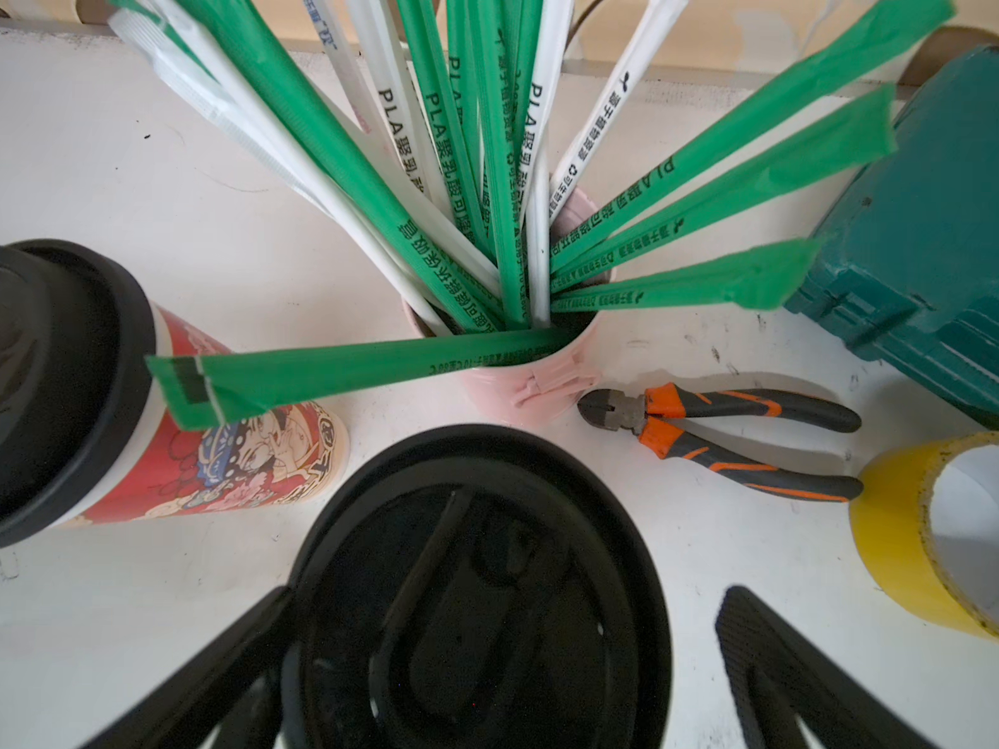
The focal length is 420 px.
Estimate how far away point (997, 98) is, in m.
0.248
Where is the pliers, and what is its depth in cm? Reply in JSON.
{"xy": [616, 412], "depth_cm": 26.2}
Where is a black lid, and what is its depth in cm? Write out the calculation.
Location: (23, 329)
Endpoints: (22, 242), (22, 538)
Size in pixels = 538 - 242 = 296 px
Actual size ≈ 7.8 cm
Distance from the camera = focal length × actual size / size in pixels = 420 × 7.8 / 296 = 11.1 cm
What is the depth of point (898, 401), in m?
0.260
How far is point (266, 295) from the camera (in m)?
0.325
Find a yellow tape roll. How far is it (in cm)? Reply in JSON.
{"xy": [890, 511], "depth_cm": 21.7}
